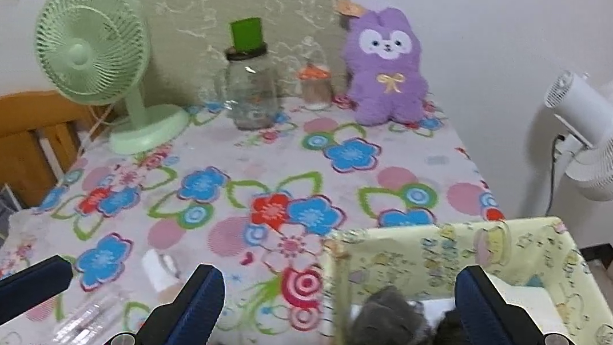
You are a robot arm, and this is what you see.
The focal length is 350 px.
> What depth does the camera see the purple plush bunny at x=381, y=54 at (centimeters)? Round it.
It's about 56 cm away.
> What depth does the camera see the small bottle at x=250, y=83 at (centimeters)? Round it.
It's about 54 cm away.
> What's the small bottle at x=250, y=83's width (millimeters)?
Just about 85 mm.
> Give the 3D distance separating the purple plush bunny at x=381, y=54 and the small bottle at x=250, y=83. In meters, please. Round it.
Just about 0.22 m.
